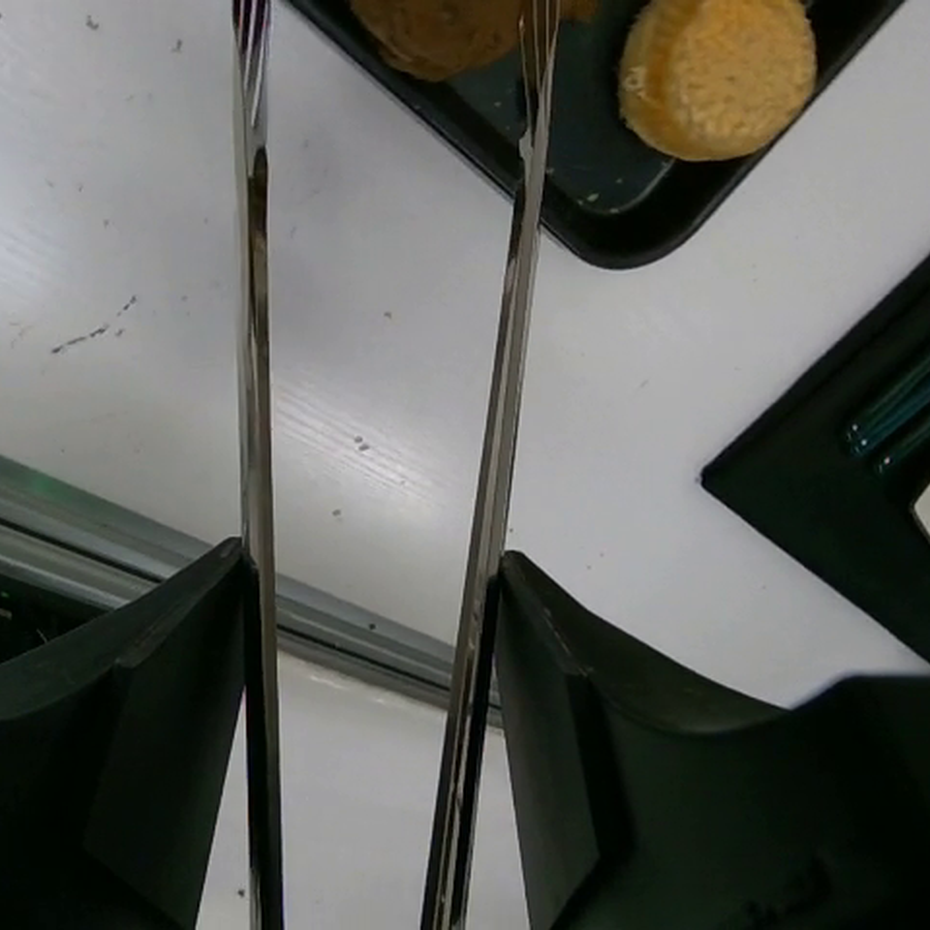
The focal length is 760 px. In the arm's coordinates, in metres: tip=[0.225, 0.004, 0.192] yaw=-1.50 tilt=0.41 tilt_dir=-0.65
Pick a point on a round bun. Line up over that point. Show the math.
Round bun: at (717, 72)
Spot straight below the gripper: (260, 271)
Offset right in the image ≈ 0.156 m
Offset up in the image ≈ 0.071 m
Image right, in the arm's axes = (cos(yaw), sin(yaw)) = (cos(-1.50), sin(-1.50)) = (0.071, -0.997)
Image up, in the arm's axes = (-sin(yaw), cos(yaw)) = (0.997, 0.071)
Move = offset right × image right + offset up × image up = 0.156 × (0.071, -0.997) + 0.071 × (0.997, 0.071) = (0.082, -0.150) m
Goal = tip + move = (0.225, 0.004) + (0.082, -0.150) = (0.307, -0.146) m
Length of the move = √(0.082² + (-0.150)²) = 0.171 m
Lined up already (within 0.02 m)? 0.171 ≥ 0.02, so no
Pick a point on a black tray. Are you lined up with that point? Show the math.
Black tray: at (622, 204)
Spot straight below the gripper: (260, 271)
Offset right in the image ≈ 0.151 m
Offset up in the image ≈ 0.018 m
Image right, in the arm's axes = (cos(yaw), sin(yaw)) = (cos(-1.50), sin(-1.50)) = (0.071, -0.997)
Image up, in the arm's axes = (-sin(yaw), cos(yaw)) = (0.997, 0.071)
Move = offset right × image right + offset up × image up = 0.151 × (0.071, -0.997) + 0.018 × (0.997, 0.071) = (0.029, -0.149) m
Goal = tip + move = (0.225, 0.004) + (0.029, -0.149) = (0.254, -0.145) m
Length of the move = √(0.029² + (-0.149)²) = 0.152 m
Lined up (within 0.02 m)? 0.152 ≥ 0.02, so no
